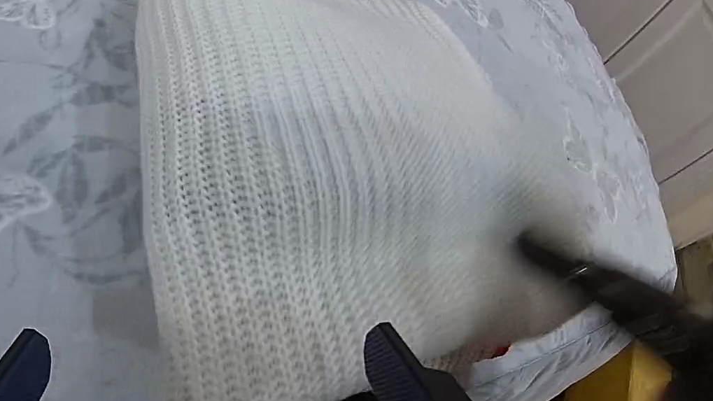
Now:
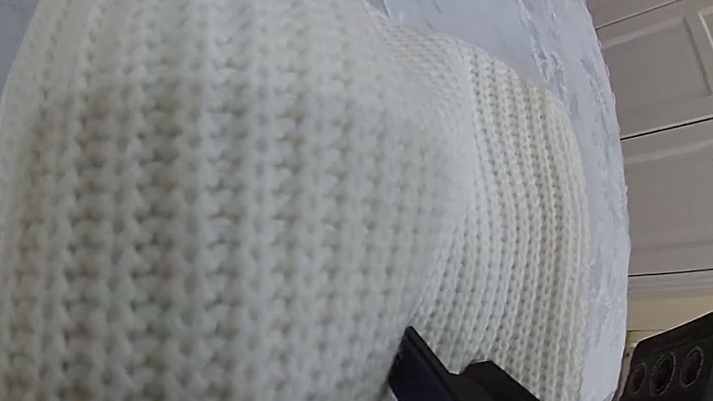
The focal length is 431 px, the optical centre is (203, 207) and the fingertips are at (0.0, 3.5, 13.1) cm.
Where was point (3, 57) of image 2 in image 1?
[24, 84]
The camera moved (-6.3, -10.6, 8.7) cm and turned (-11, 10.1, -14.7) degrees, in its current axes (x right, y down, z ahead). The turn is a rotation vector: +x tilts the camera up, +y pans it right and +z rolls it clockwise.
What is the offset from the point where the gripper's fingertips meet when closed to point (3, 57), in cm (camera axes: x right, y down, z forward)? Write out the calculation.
Same point in image 1: (24, 84)
Lens distortion: too large to triangulate
Estimated depth ≈ 11.8 cm
Right of the camera ≈ -6.2 cm
Down from the camera ≈ -4.7 cm
Offset = (right, down, depth) - fingertips = (-6.2, -4.7, 11.8) - (0.0, 3.5, 13.1) = (-6.2, -8.2, -1.3) cm
Is that point where the fingertips would close? no
